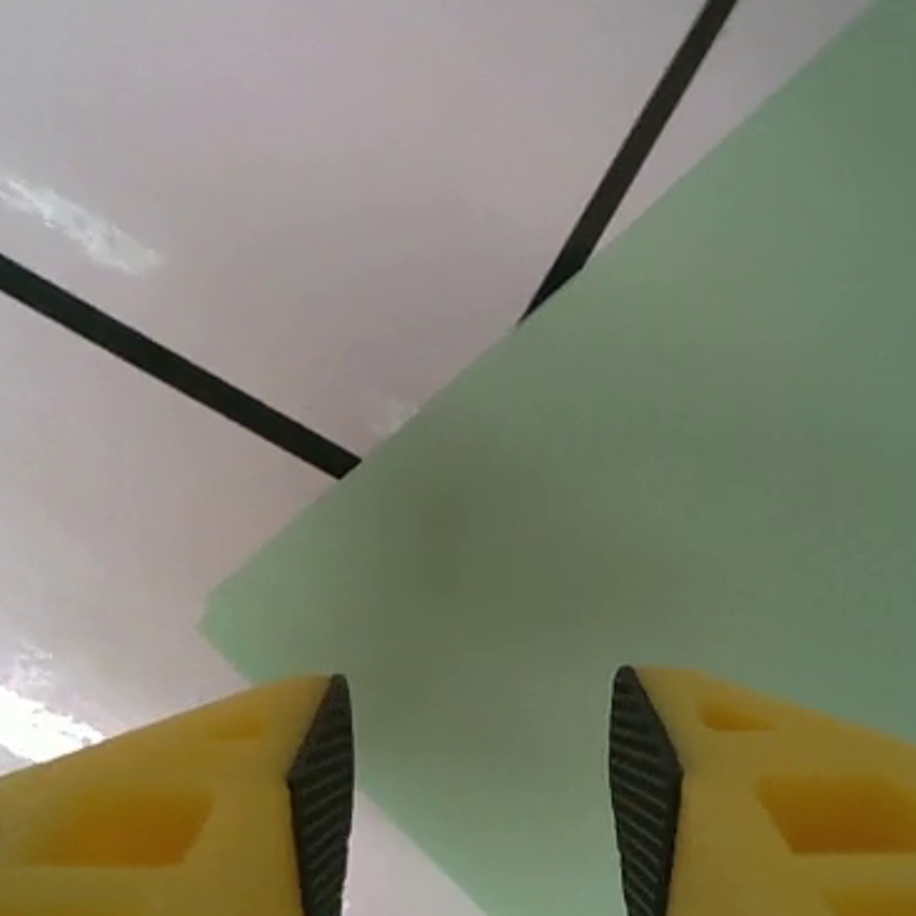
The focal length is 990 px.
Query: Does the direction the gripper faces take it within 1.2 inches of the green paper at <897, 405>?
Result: no
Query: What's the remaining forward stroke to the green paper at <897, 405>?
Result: The green paper at <897, 405>: 2.2 inches.
